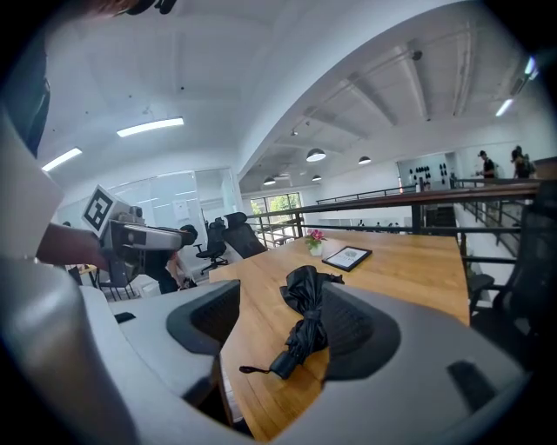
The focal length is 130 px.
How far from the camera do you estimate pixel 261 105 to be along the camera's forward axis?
1.716 metres

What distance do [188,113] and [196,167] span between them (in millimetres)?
1262

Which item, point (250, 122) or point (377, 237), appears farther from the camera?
point (250, 122)

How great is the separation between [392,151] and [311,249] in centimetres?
621.1

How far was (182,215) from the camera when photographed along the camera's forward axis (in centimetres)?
265.3

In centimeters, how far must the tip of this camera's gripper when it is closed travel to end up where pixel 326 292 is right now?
4.7

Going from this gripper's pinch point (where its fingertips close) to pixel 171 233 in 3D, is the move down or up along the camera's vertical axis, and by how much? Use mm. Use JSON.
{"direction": "up", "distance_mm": 33}

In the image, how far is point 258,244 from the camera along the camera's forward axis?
1.670 metres

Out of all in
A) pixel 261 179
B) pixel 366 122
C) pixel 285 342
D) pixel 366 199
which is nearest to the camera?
pixel 285 342

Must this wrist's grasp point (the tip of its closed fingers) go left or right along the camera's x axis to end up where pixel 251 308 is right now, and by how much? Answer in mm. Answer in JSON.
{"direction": "left", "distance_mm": 87}

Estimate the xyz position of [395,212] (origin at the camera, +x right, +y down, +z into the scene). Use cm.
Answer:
(455.7, -30.4, 425.4)

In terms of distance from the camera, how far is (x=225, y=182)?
3.437 metres

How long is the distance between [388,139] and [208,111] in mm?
6189

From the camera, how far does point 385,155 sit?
13.992 feet

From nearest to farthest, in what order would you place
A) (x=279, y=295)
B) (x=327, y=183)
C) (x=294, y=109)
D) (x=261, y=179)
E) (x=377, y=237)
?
(x=279, y=295), (x=377, y=237), (x=294, y=109), (x=261, y=179), (x=327, y=183)

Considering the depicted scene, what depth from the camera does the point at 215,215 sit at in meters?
3.558

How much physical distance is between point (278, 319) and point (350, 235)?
2.440 feet

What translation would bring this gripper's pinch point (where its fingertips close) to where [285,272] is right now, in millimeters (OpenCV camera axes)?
(27, 187, 470)

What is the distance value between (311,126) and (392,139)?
133.03 inches

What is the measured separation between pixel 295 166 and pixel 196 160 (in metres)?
4.480

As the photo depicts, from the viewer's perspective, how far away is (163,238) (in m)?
0.154

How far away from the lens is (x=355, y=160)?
531.3 centimetres

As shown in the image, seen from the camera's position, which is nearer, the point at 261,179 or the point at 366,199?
the point at 366,199

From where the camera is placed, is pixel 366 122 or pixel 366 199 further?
pixel 366 122

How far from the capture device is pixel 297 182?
20.189 ft

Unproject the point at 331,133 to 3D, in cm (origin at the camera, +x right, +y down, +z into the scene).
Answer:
(190.7, -329.2, 428.3)

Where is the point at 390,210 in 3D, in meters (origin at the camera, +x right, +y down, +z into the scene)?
(4.422, -0.379, 4.415)
